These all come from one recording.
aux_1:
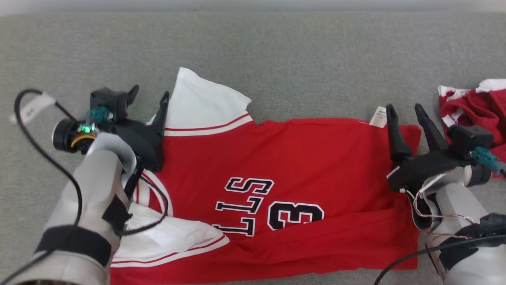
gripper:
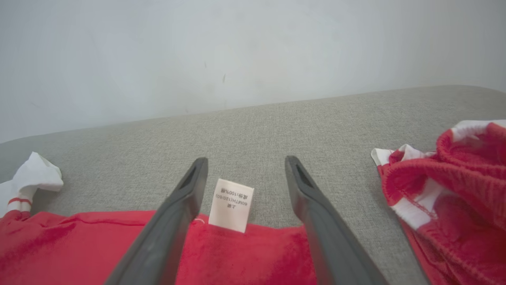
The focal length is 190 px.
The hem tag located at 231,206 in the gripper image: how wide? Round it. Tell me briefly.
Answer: Just about 3cm.
